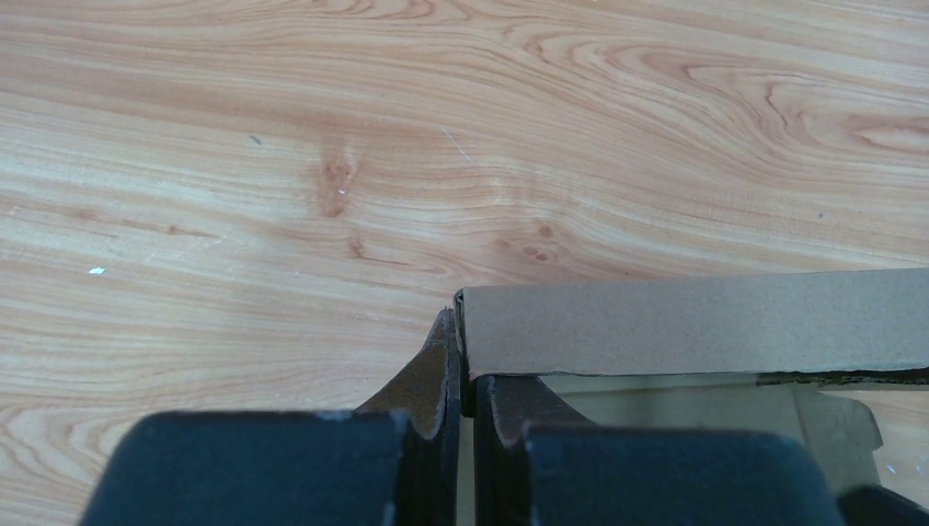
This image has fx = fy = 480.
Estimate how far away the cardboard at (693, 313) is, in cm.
10.3
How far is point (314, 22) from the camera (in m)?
0.224
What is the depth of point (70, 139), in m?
0.202
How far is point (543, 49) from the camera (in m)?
0.224
